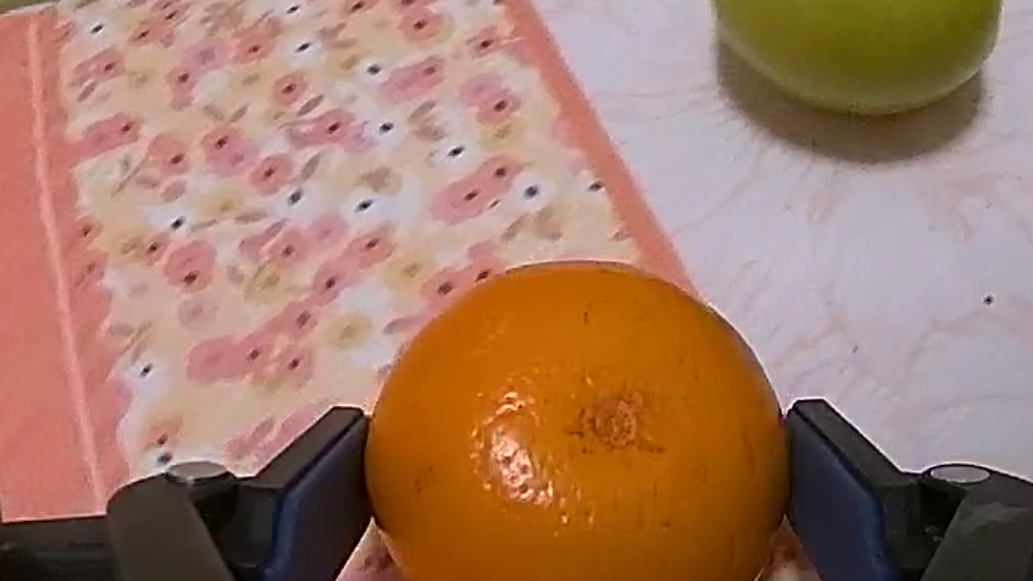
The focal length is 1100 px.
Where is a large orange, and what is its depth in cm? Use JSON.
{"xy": [579, 443], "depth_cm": 13.1}
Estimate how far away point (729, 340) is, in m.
0.148
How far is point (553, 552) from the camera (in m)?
0.127
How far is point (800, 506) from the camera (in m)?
0.139
